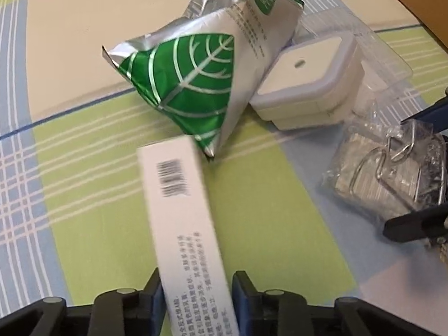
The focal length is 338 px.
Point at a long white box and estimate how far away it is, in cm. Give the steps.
Location: (179, 224)
Edges: (157, 264), (219, 250)
Size in pixels = √((219 − 157)² + (264 − 250)²) = 64 px
Physical size ≈ 2.6 cm
Depth = focal length × physical size ÷ size in pixels = 338 × 2.6 ÷ 64 = 13.7 cm
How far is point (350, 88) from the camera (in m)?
0.167
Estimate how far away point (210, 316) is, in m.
0.126
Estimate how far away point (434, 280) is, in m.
0.171
